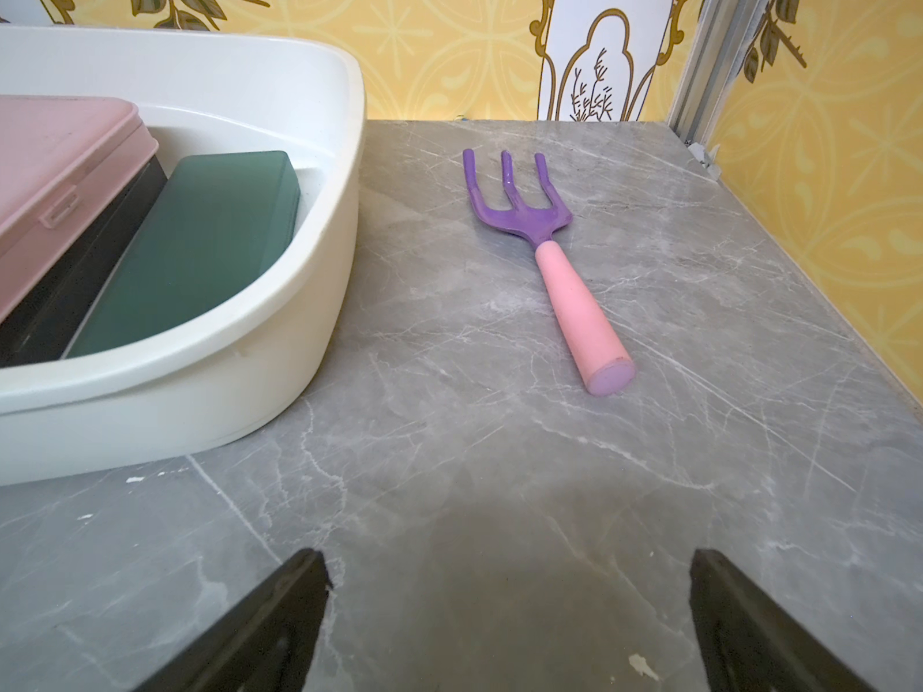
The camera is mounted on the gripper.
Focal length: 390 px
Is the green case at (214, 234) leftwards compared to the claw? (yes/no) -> yes
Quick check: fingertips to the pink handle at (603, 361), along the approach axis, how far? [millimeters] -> About 106 millimeters.
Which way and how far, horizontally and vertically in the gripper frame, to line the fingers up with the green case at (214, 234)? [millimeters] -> It's 160 millimeters left and 44 millimeters up.
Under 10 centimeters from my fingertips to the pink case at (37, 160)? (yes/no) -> no
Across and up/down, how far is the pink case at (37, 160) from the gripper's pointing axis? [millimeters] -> Move the gripper 235 millimeters left and 79 millimeters up.
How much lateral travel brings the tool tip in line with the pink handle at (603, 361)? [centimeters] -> Approximately 5.0 centimeters right.
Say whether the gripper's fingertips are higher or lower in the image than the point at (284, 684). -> The gripper's fingertips are higher in the image.
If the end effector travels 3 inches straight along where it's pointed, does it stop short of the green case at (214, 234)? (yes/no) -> yes
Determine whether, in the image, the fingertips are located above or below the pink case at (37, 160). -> In the image, the fingertips are below the pink case at (37, 160).
